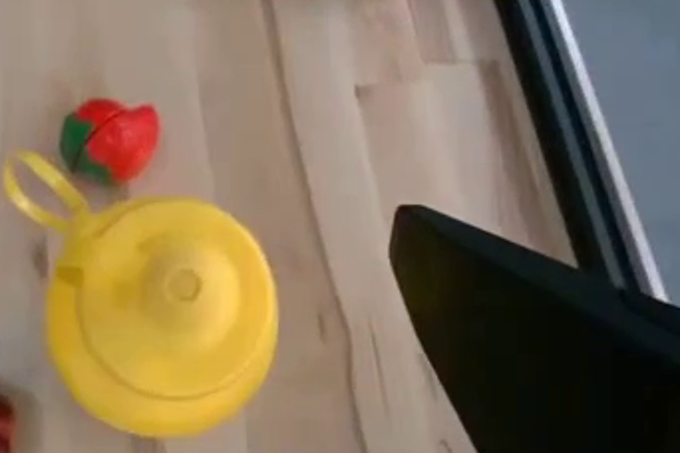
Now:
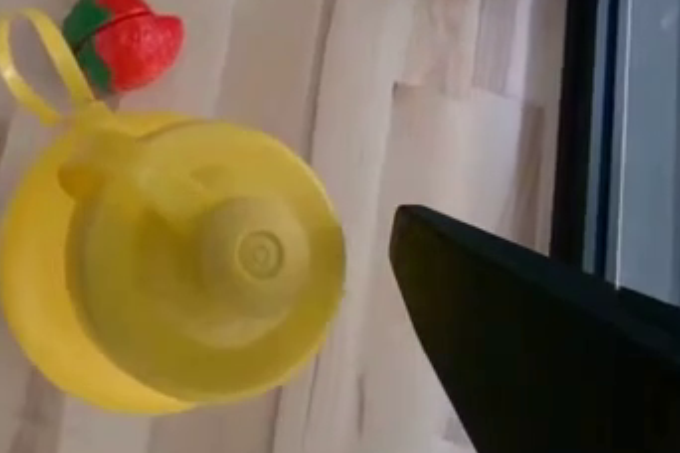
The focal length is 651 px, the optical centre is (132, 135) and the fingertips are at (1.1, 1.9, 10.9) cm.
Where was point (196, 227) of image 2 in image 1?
[142, 282]
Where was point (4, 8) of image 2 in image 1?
[9, 152]
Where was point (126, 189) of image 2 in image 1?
[97, 273]
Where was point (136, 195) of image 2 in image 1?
[105, 275]
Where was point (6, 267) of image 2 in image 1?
[59, 353]
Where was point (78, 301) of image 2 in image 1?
[96, 359]
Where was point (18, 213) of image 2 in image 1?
[53, 312]
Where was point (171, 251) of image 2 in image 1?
[136, 304]
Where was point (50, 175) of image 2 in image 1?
[57, 276]
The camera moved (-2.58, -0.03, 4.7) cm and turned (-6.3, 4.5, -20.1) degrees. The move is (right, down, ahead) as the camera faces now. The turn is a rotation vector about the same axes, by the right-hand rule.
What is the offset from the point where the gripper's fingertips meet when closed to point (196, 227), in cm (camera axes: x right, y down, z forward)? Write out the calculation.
In image 1: (142, 282)
Lens distortion: small
Without the rotation = (142, 282) rotated by (6.3, -4.5, 20.1) degrees = (54, 196)
Parallax in x = 54 - 196 = -142 px
Pixels from centre = 54 - 132 = -78 px
Depth = (focal length · move right - pixels from centre · move ahead) / parallax = (651 · (-2.58) - (-78) · 4.7) / (-142) = (-1679.58 - (-366.6)) / (-142) = -1312.98 / (-142) = 9.2 cm
Right of the camera = (x - centre x) · depth / focal length = (196 - 132) · 9.2 / 651 = 0.9 cm
Down from the camera = (y - centre y) · depth / focal length = (227 - 135) · 9.2 / 651 = 1.3 cm
From the fingertips = (right, down, depth) - fingertips = (0.9, 1.3, 9.2) - (1.1, 1.9, 10.9) = (-0.2, -0.6, -1.7) cm
Between the fingers? maybe
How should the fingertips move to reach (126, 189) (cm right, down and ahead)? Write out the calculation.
In image 1: (97, 273)
Lens distortion: small
Without the rotation = (97, 273) rotated by (6.3, -4.5, 20.1) degrees = (15, 173)
Parallax in x = 15 - 126 = -111 px
Pixels from centre = 15 - 132 = -117 px
Depth = (focal length · move right - pixels from centre · move ahead) / parallax = (651 · (-2.58) - (-117) · 4.7) / (-111) = (-1679.58 - (-549.9)) / (-111) = -1129.68 / (-111) = 10.2 cm
Right of the camera = (x - centre x) · depth / focal length = (126 - 132) · 10.2 / 651 = -0.1 cm
Down from the camera = (y - centre y) · depth / focal length = (189 - 135) · 10.2 / 651 = 0.8 cm
From the fingertips = (right, down, depth) - fingertips = (-0.1, 0.8, 10.2) - (1.1, 1.9, 10.9) = (-1.2, -1.1, -0.7) cm
Between the fingers? maybe
